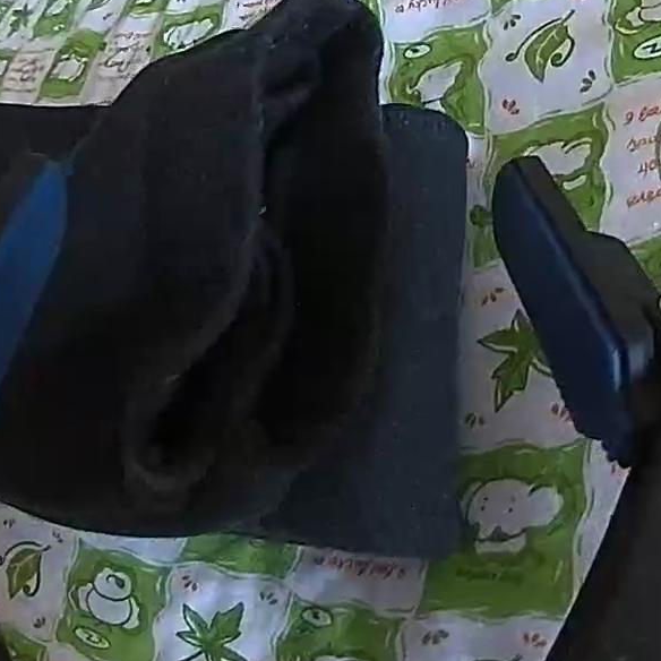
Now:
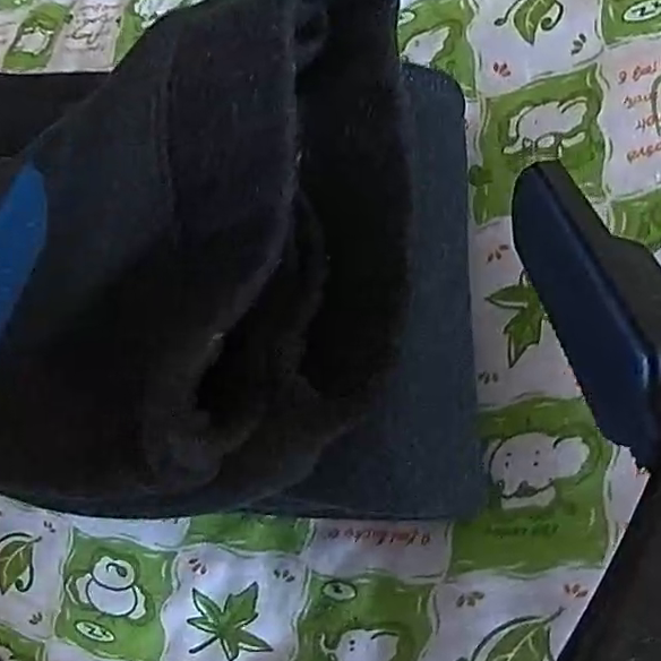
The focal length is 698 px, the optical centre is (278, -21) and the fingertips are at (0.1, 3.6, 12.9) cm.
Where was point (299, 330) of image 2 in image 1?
[258, 372]
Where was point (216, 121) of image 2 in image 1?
[191, 173]
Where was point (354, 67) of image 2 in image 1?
[340, 112]
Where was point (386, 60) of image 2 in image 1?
[367, 107]
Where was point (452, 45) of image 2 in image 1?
[463, 81]
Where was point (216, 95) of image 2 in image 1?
[192, 147]
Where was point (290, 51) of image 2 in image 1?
[257, 105]
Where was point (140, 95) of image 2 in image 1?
[123, 140]
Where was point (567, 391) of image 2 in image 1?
[547, 440]
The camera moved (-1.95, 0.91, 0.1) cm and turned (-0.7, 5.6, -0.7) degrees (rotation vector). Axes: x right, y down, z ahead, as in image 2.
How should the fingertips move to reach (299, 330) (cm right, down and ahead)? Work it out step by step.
In image 1: (258, 372)
Lens distortion: noticeable, but triangulation still works here
Without the rotation = (258, 372) rotated by (0.7, -5.6, 0.7) degrees = (185, 363)
Disparity in x = 185 - 299 = -114 px
Pixels from centre = 185 - 278 = -93 px
Depth = (focal length * move right - pixels from centre * move ahead) / disparity = (698 * (-1.95) - (-93) * 0.1) / (-114) = (-1361.1 - (-9.3)) / (-114) = -1351.8 / (-114) = 11.9 cm
Right of the camera ~ 0.4 cm
Down from the camera ~ 6.6 cm
Offset = (right, down, depth) - fingertips = (0.4, 6.6, 11.9) - (0.1, 3.6, 12.9) = (0.3, 3.0, -1.0) cm
Between the fingers? no
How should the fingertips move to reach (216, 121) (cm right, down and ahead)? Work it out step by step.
In image 1: (191, 173)
Lens distortion: small
Without the rotation = (191, 173) rotated by (0.7, -5.6, 0.7) degrees = (119, 166)
Disparity in x = 119 - 216 = -97 px
Pixels from centre = 119 - 278 = -159 px
Depth = (focal length * move right - pixels from centre * move ahead) / disparity = (698 * (-1.95) - (-159) * 0.1) / (-97) = (-1361.1 - (-15.9)) / (-97) = -1345.2 / (-97) = 13.9 cm
Right of the camera = (x - centre x) * depth / focal length = (216 - 278) * 13.9 / 698 = -1.2 cm
Down from the camera = (y - centre y) * depth / focal length = (121 - (-21)) * 13.9 / 698 = 2.8 cm
Offset = (right, down, depth) - fingertips = (-1.2, 2.8, 13.9) - (0.1, 3.6, 12.9) = (-1.3, -0.8, 1.0) cm
Between the fingers? maybe
